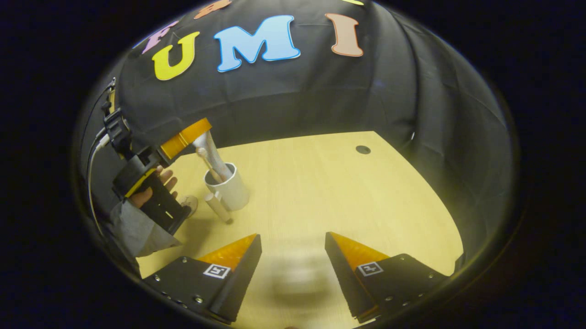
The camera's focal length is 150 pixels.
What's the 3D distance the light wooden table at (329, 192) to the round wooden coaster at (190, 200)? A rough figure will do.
About 39 centimeters

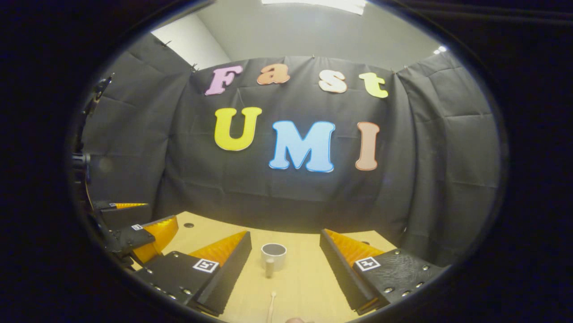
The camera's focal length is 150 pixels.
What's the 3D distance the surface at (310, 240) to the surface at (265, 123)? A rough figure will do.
About 79 centimeters

